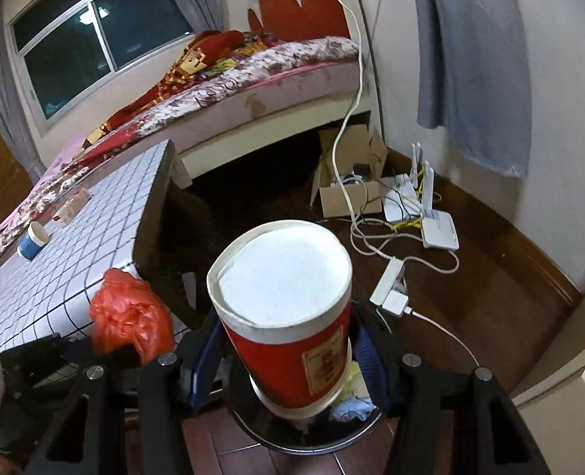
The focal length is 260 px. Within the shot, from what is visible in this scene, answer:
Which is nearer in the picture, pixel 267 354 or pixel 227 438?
pixel 267 354

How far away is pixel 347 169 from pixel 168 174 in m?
0.718

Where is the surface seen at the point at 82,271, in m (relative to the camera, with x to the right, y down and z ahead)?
(-0.258, 0.041, 0.239)

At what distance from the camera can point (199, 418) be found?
1.548ft

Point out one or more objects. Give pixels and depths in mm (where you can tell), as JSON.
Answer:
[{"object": "white grid cloth", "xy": [86, 254], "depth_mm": 270}, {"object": "small box", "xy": [72, 207], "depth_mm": 444}, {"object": "white lid", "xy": [285, 313], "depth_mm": 80}, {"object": "blue cup", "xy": [33, 238]}, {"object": "cardboard box", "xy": [348, 186]}]

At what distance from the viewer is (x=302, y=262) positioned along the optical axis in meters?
0.094

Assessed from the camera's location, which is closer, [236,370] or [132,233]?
[132,233]

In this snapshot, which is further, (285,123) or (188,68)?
(188,68)

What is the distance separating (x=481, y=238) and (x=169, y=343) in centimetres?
81.1

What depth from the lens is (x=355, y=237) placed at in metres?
0.782

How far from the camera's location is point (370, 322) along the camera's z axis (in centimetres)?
9.8

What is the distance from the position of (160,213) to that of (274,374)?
0.304 metres

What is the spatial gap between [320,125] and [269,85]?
9.36 inches

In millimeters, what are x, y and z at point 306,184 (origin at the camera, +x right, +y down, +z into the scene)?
(59, -218, 1061)

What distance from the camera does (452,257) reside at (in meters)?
0.622

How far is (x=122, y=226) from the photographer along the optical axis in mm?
285

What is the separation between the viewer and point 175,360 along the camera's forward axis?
0.075 metres

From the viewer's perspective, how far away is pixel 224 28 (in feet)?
5.077
